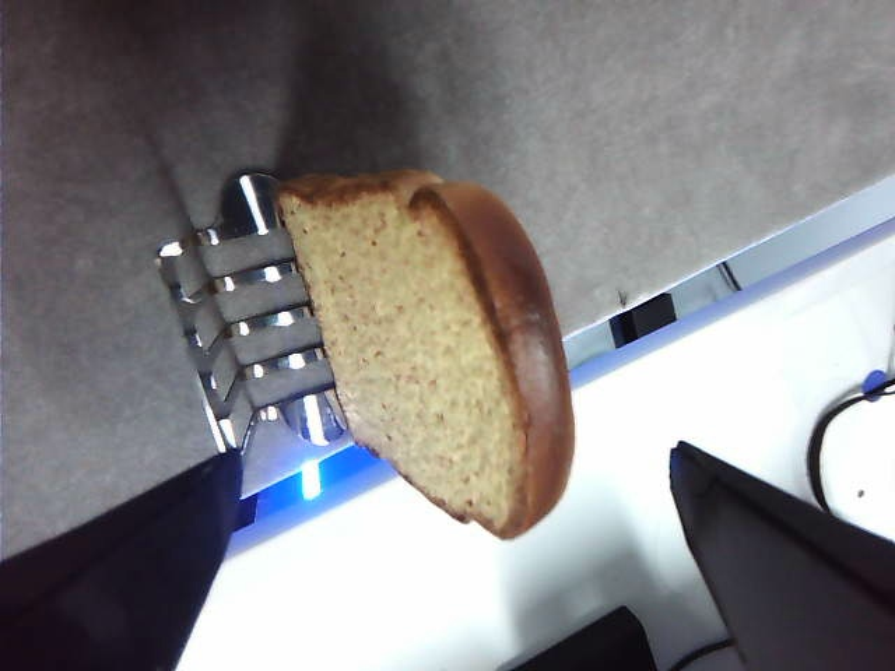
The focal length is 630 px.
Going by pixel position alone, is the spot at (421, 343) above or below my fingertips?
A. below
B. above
B
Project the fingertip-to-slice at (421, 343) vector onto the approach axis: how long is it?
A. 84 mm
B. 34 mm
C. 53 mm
C
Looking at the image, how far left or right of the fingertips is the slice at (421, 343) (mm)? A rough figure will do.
left 10 mm
